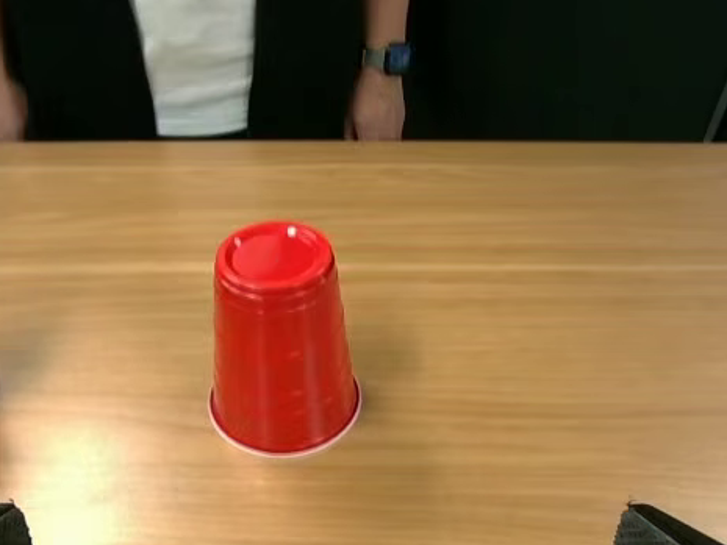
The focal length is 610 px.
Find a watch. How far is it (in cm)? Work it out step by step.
Pixel: (393, 61)
Edges: (363, 59), (410, 59)
Span in the image = 410 − 363 = 47 px
Physical span ≈ 5.3 cm
Distance from the camera = focal length × physical span ÷ span in the image = 610 × 5.3 ÷ 47 = 68.8 cm
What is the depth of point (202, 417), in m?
0.39
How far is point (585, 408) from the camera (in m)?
0.39
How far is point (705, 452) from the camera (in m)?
0.36
